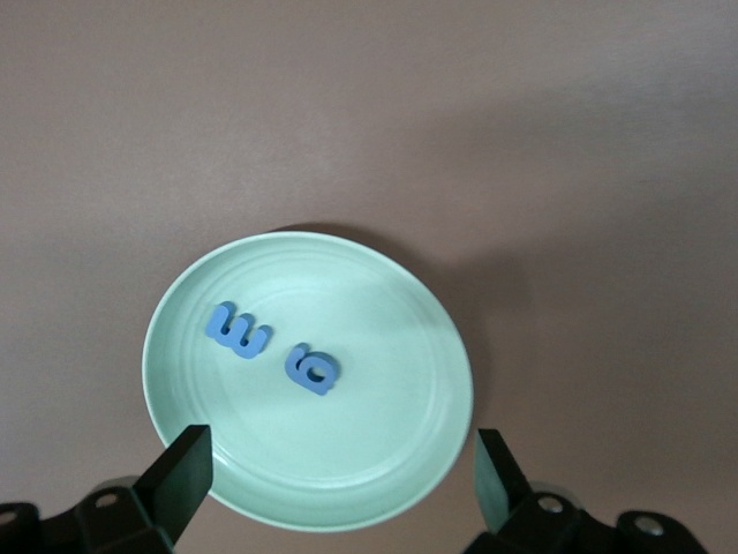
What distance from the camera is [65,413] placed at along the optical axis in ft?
1.05

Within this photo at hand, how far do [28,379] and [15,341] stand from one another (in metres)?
0.03

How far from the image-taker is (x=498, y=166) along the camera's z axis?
251mm

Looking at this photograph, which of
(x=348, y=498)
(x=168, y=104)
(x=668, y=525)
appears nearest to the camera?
(x=668, y=525)

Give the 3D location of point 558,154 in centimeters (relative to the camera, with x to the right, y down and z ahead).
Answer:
(10.3, -7.1, 24.7)

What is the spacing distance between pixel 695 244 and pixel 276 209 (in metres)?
0.24

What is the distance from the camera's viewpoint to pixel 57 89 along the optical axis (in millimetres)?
260

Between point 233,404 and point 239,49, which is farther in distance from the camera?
point 233,404

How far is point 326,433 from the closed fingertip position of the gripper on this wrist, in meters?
0.14

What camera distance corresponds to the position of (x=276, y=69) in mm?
248

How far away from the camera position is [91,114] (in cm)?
26.2

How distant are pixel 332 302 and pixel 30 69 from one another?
0.22m

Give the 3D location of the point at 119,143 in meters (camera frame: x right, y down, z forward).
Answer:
(-0.152, -0.083, 0.265)

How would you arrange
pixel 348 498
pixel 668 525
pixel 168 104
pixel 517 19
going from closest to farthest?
pixel 668 525 → pixel 517 19 → pixel 168 104 → pixel 348 498

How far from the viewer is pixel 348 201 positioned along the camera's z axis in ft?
0.86

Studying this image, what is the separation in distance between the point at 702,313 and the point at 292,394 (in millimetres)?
257

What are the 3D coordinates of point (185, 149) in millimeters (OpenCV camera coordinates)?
(-111, -78, 263)

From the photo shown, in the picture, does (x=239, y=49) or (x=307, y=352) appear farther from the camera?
(x=307, y=352)

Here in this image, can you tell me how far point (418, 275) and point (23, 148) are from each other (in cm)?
25.3

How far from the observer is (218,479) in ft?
0.98

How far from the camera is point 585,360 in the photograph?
0.28m

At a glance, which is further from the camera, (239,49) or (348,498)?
(348,498)

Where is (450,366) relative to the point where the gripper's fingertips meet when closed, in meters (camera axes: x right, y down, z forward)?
(0.056, -0.013, 0.099)

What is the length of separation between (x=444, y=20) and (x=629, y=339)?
0.21 m

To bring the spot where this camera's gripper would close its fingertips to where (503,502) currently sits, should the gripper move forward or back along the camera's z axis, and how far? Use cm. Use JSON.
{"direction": "back", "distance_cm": 4.8}

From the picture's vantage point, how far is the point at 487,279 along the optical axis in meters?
0.27

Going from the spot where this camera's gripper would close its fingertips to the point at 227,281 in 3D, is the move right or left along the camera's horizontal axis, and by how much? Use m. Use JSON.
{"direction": "left", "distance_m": 0.078}
